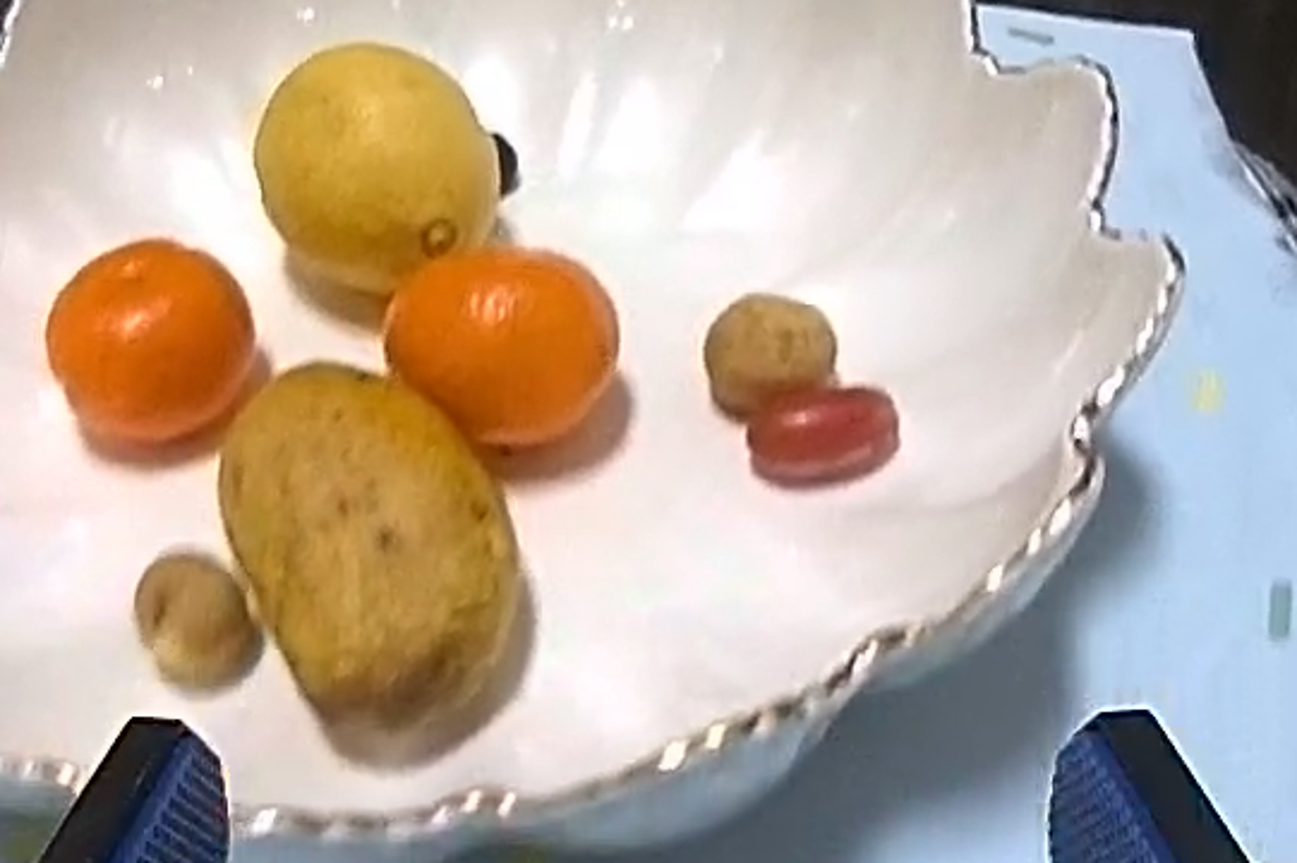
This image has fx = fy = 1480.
In a mirrored copy of this image, which would be further left, the red cherry tomato at column 818, row 435 or the yellow lemon?
a. the yellow lemon
b. the red cherry tomato
Answer: b
In the camera view, does sliding the yellow lemon away from the red cherry tomato at column 818, row 435 mean moving it left or right?
a. right
b. left
Answer: b
Suppose the planner mirrors the frame horizontally. Which side, right or left, holds the rough brown oval fruit at column 370, row 554?
a. left
b. right
Answer: b
